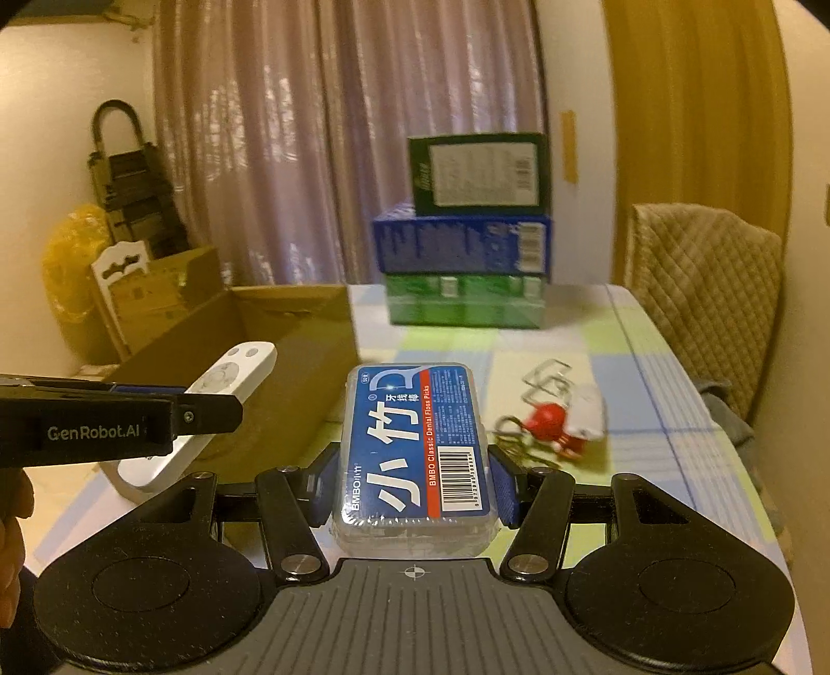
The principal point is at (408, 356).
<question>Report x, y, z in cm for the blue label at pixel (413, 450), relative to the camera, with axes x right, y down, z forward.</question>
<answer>(0.0, 3.0, 12.4)</answer>
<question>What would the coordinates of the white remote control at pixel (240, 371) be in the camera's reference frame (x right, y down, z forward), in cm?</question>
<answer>(-9.5, 0.6, 19.9)</answer>
